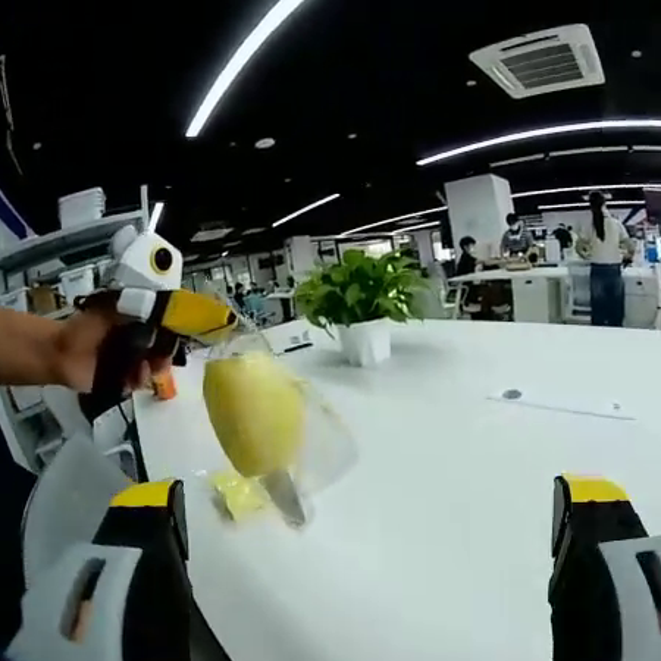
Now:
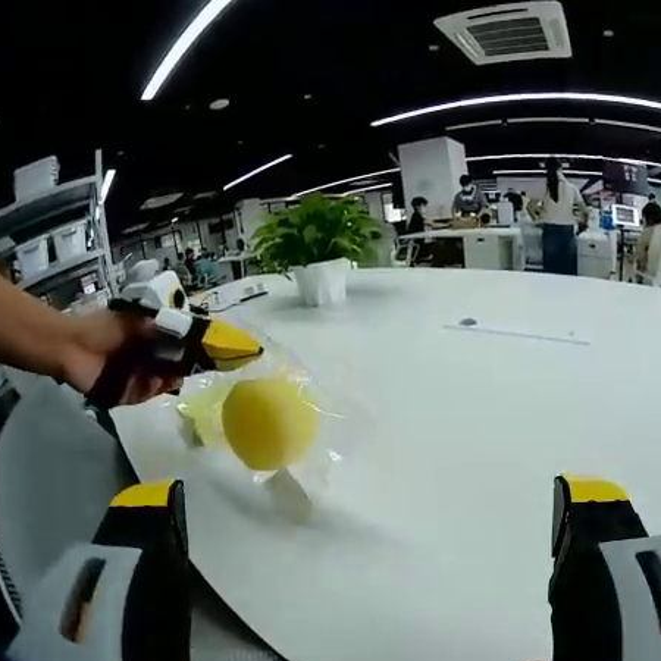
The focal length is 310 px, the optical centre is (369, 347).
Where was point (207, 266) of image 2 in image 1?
[257, 302]
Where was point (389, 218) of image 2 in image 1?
[439, 256]
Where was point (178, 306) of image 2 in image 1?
moved
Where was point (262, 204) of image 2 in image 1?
[312, 241]
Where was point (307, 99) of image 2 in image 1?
[352, 138]
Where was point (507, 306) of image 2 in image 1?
[553, 371]
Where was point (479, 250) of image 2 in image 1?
[528, 292]
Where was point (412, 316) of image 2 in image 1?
[455, 384]
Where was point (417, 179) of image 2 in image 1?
[465, 218]
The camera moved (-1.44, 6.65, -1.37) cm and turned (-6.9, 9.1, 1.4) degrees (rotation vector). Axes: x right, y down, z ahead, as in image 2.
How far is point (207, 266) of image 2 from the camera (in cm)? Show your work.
Same point in image 1: (257, 302)
Lens distortion: too large to triangulate
Depth ≈ 529.1 cm
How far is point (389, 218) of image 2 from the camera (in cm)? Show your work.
Same point in image 1: (439, 256)
Lens distortion: too large to triangulate
Depth ≈ 570.1 cm
